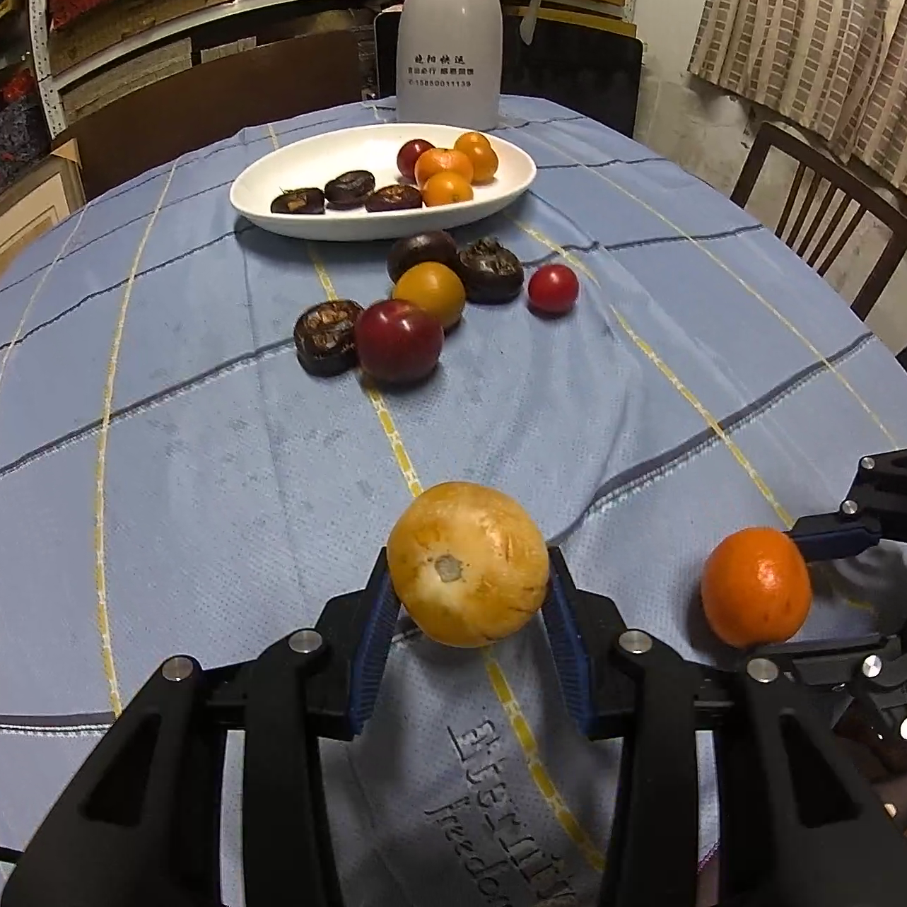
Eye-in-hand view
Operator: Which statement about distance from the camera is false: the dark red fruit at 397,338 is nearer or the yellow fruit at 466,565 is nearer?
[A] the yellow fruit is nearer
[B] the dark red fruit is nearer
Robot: B
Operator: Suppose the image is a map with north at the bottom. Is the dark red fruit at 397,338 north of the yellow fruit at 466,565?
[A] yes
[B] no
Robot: B
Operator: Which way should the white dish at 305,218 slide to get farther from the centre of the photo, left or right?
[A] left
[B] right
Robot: A
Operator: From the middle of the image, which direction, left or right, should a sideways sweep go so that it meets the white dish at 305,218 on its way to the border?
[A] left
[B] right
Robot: A
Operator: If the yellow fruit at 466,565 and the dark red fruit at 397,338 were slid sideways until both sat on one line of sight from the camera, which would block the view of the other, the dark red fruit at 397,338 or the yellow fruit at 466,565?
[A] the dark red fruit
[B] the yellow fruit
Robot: B
